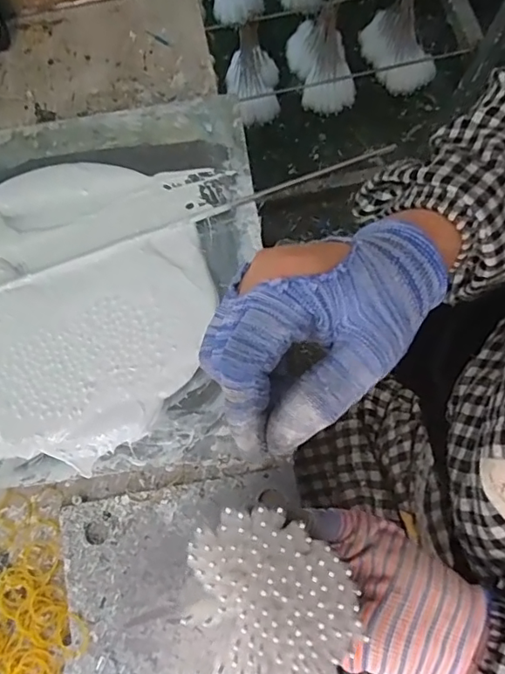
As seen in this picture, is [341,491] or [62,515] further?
[341,491]

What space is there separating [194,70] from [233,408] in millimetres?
433

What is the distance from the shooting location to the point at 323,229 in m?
1.25

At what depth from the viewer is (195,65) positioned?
0.55m

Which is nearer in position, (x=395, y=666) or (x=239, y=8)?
(x=395, y=666)

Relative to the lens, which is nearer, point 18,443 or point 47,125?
point 18,443

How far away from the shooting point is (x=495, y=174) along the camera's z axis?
29.6 cm

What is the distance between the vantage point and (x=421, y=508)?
0.44 meters

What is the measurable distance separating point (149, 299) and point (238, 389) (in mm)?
248

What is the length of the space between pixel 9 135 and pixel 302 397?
1.438 ft

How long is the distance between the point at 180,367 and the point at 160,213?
5.86 inches

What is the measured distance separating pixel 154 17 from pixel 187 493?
0.48m

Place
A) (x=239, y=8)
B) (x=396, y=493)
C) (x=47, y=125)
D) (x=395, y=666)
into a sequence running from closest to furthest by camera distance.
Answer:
(x=395, y=666) → (x=396, y=493) → (x=47, y=125) → (x=239, y=8)

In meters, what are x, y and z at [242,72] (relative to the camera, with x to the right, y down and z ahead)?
(-0.024, -0.503, 1.037)

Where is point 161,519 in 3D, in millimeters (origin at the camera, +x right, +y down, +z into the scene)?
(-73, 146, 410)

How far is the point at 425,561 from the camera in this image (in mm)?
319

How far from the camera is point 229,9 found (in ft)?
3.80

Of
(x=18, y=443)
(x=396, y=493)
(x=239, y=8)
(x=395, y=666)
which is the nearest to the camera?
(x=395, y=666)

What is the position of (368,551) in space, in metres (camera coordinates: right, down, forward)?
(0.070, 0.133, 0.329)

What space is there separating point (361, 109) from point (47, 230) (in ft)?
3.61

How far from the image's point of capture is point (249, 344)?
23.2 cm

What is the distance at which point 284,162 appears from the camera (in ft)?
4.20

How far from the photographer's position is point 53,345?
446mm
